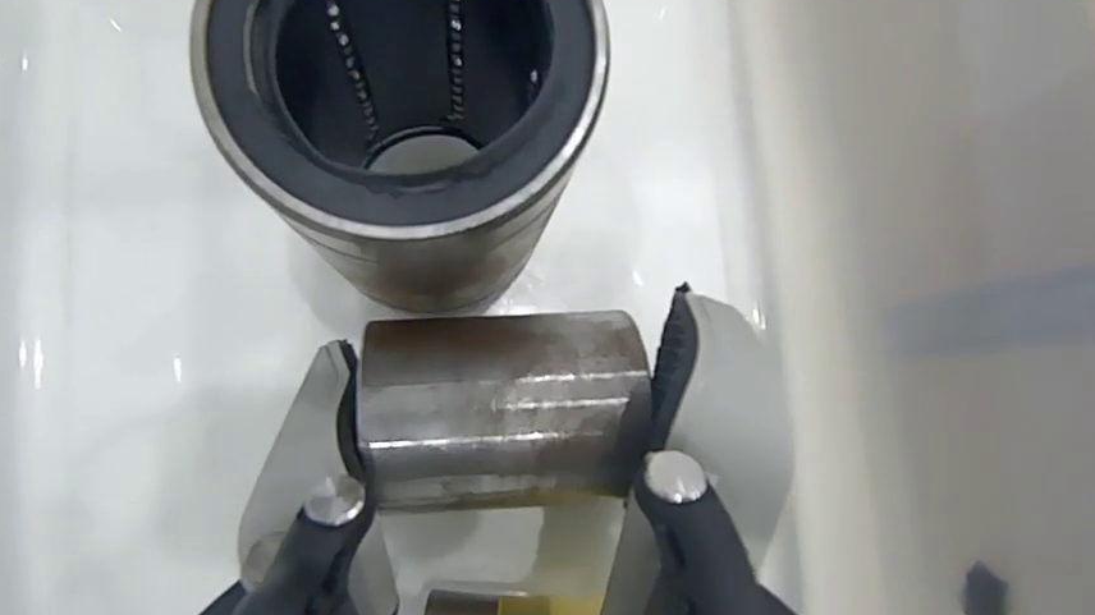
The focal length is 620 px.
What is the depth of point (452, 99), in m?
0.12
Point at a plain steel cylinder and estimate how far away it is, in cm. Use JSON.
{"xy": [513, 411], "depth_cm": 10.3}
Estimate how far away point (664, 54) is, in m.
0.15
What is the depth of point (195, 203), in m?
0.14
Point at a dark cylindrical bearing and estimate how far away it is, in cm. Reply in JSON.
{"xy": [399, 35], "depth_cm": 9.8}
